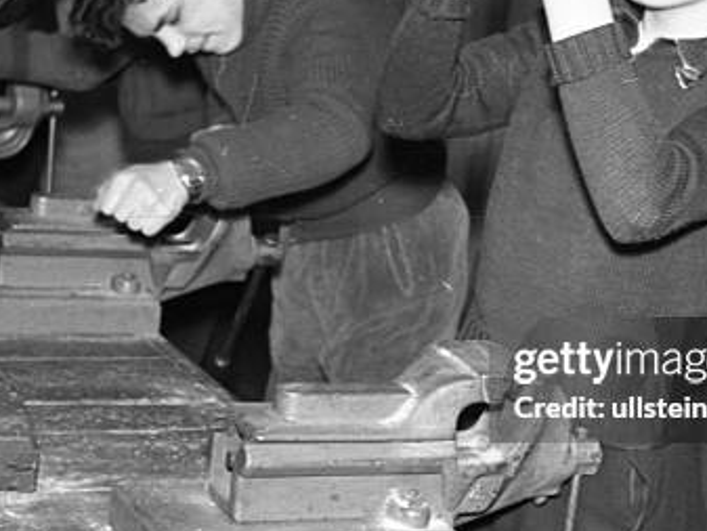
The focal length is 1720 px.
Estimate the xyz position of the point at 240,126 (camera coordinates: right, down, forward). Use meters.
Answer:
(-0.15, -0.19, 2.32)

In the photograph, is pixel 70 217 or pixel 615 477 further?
pixel 70 217

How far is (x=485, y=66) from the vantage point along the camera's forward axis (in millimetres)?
1755

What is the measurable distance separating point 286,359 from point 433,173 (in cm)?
40

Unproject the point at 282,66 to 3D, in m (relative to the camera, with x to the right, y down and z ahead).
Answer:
(-0.11, -0.30, 2.54)

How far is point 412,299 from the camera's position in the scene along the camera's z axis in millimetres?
2864

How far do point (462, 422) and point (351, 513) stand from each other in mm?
296

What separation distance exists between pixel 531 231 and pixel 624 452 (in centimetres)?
22

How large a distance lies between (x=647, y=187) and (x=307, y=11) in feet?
4.06

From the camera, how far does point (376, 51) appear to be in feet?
8.04

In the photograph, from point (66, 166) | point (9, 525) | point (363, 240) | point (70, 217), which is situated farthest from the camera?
point (66, 166)

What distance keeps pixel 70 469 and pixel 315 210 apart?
125 centimetres

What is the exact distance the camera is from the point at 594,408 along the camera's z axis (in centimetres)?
162

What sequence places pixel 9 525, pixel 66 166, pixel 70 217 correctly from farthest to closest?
pixel 66 166 → pixel 70 217 → pixel 9 525

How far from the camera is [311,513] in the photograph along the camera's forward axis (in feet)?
4.40

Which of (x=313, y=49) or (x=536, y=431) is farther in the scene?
(x=313, y=49)

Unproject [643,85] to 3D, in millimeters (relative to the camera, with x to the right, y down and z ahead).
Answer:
(263, -164, 1556)

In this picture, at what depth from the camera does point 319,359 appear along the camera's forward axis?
289 cm

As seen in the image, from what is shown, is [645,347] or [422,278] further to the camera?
[422,278]

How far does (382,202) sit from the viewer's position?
280 centimetres

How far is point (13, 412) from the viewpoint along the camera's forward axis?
5.34 ft

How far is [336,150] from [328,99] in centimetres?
7

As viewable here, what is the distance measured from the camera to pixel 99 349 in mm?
1998
